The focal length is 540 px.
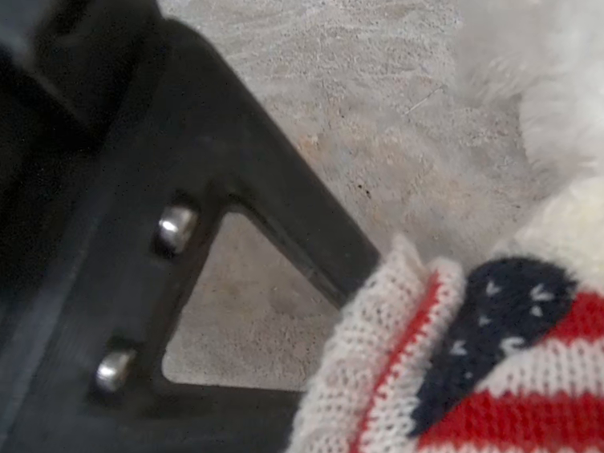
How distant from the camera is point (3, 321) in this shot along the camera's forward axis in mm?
77

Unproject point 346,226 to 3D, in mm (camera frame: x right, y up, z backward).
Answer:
(9, -1, -95)

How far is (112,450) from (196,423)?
12 millimetres

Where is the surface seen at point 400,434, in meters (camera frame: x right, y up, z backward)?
(0.016, -0.031, -0.083)

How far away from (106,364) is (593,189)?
3.25 inches

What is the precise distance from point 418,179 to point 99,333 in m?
0.168

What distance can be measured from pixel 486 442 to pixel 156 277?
0.053 meters

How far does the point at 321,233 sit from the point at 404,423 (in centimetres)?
3.3

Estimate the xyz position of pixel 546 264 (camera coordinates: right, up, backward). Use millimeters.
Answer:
(41, -6, -84)

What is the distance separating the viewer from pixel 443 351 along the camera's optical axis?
86mm

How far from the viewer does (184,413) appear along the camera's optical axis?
0.087 m

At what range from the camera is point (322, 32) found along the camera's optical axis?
0.301 meters

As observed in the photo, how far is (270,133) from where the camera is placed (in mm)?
90

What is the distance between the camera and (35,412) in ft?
0.250

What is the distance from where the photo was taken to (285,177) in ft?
0.298

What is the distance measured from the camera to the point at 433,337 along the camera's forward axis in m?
0.090

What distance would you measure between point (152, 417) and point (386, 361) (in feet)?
0.123

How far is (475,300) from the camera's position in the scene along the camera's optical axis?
89 mm
